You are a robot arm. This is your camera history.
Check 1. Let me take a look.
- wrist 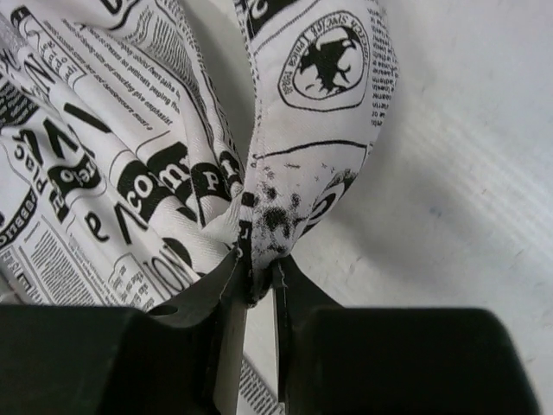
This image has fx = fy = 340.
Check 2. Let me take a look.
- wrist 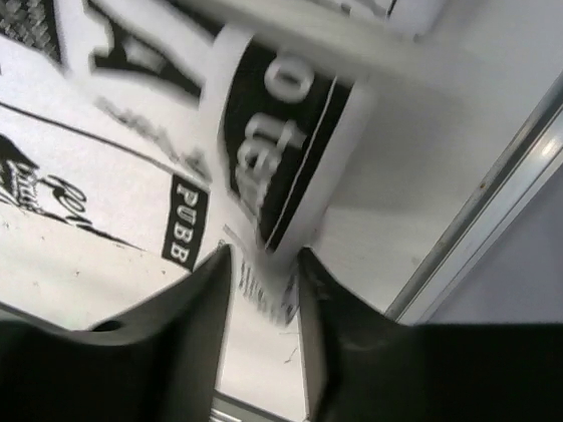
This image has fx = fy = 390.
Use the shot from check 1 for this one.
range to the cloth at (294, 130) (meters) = 0.135
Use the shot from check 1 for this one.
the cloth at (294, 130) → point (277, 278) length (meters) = 0.063
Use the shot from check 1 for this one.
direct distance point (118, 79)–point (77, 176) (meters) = 0.115
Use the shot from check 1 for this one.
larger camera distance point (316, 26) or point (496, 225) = point (496, 225)
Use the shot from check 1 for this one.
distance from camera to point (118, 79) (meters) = 0.254
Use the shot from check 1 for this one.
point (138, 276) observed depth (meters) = 0.301
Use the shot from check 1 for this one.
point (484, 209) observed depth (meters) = 0.190
